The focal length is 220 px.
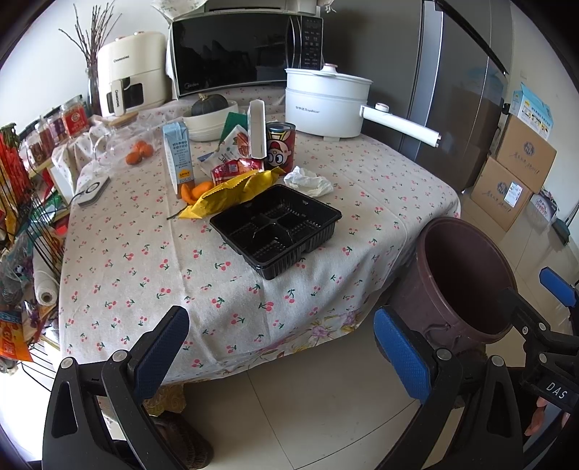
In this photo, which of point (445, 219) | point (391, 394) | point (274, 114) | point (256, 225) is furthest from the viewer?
point (274, 114)

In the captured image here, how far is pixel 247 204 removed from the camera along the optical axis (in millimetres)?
277

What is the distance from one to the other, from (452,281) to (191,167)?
0.611 metres

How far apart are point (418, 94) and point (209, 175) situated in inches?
24.38

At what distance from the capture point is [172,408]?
300 millimetres

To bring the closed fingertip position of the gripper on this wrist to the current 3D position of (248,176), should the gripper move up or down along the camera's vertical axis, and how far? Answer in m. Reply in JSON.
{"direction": "up", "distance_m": 0.105}

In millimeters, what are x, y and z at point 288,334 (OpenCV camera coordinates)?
(7, 113, 262)

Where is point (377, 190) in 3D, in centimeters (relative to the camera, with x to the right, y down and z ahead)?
(16.2, -9.1, 34.8)

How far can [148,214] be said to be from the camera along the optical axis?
307mm

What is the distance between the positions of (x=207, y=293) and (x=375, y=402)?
1.489 feet

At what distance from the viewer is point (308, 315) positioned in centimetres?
26.0

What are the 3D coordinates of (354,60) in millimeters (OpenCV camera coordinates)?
(265, -681, 586)

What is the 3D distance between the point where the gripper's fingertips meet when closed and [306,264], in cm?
11.2

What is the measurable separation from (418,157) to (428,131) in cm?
19.6

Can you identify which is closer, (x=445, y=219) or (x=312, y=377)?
(x=445, y=219)

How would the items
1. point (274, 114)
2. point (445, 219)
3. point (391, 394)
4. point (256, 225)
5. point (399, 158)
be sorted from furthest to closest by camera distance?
point (274, 114) > point (399, 158) > point (391, 394) > point (445, 219) > point (256, 225)

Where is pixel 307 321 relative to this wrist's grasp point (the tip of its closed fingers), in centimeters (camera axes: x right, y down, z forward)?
(3.1, 6.4, 13.6)

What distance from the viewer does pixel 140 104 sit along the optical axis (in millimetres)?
478

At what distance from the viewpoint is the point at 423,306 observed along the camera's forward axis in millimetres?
289

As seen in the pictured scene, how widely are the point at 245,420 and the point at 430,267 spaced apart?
21.17 inches

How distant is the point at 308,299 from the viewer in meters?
0.246

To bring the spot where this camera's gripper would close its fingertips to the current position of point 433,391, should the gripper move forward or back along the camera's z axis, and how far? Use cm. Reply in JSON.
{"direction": "back", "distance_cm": 8.6}

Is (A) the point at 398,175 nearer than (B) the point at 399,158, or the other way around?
(A) the point at 398,175

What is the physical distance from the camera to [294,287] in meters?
0.237

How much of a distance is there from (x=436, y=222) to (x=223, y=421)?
1.928 ft

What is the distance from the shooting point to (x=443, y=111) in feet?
1.502

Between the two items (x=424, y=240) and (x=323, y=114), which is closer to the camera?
(x=424, y=240)
